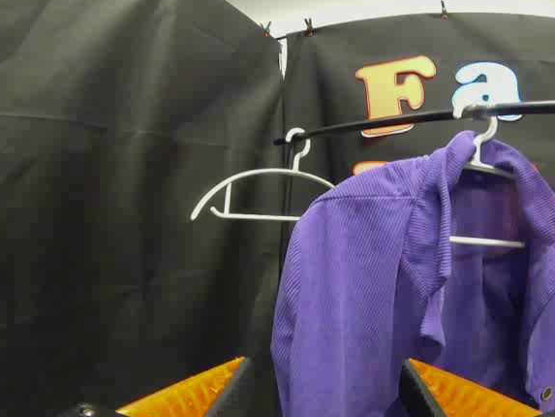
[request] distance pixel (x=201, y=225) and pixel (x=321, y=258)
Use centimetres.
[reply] Approx. 53.9 cm.
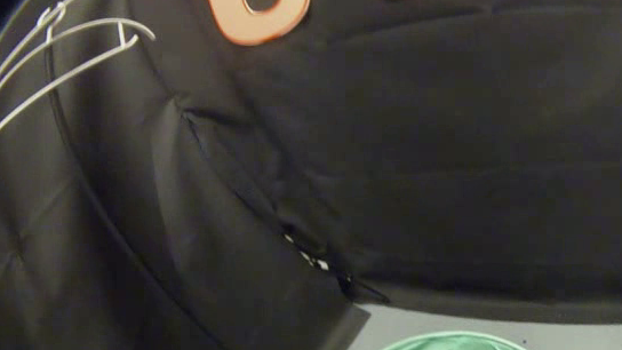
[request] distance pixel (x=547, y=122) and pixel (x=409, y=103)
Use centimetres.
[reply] Approx. 27.5 cm.
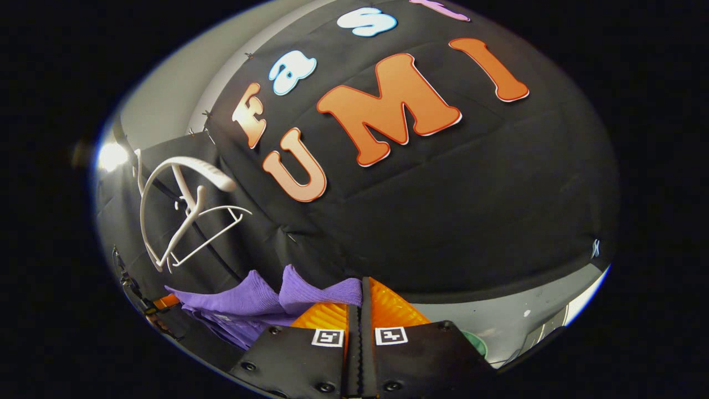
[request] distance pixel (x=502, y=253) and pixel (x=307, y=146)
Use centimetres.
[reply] Approx. 91.4 cm.
